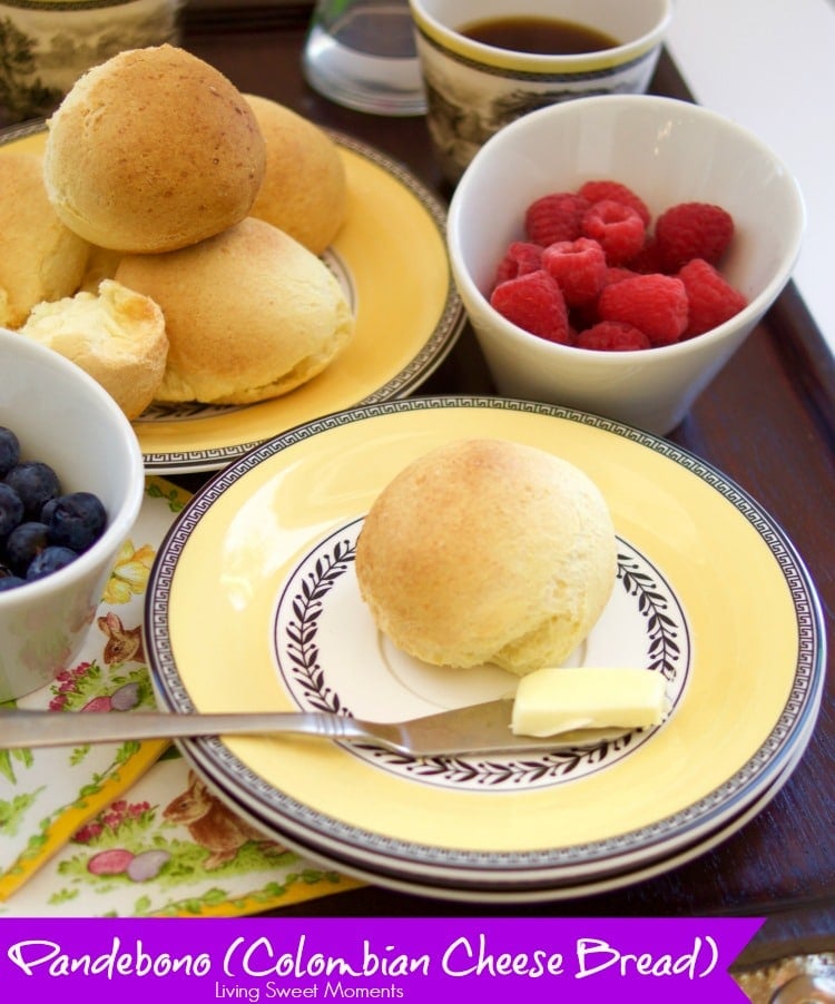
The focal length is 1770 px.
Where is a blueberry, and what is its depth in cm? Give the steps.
Location: (75, 520)
Edges: (41, 521), (106, 514)
Size in the image = sqrt((106 - 41)^2 + (521 - 514)^2) = 65 px
True size ≈ 1.6 cm
Depth = focal length * true size / size in the image = 1770 * 1.6 / 65 = 43.6 cm
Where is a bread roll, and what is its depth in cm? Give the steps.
Location: (487, 555)
Edges: (355, 560), (614, 553)
Size in the image = sqrt((614 - 355)^2 + (560 - 553)^2) = 259 px
True size ≈ 6.2 cm
Depth = focal length * true size / size in the image = 1770 * 6.2 / 259 = 42.4 cm
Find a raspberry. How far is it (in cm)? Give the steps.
Location: (648, 306)
Edges: (600, 294), (686, 315)
Size in the image = sqrt((686 - 600)^2 + (315 - 294)^2) = 89 px
True size ≈ 2.5 cm
Depth = focal length * true size / size in the image = 1770 * 2.5 / 89 = 49.7 cm
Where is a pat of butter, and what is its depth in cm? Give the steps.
Location: (587, 700)
Edges: (513, 706), (664, 694)
Size in the image = sqrt((664 - 513)^2 + (706 - 694)^2) = 151 px
True size ≈ 3.5 cm
Depth = focal length * true size / size in the image = 1770 * 3.5 / 151 = 41.0 cm
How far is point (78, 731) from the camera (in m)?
0.390
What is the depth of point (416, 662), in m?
0.437
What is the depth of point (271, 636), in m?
0.438
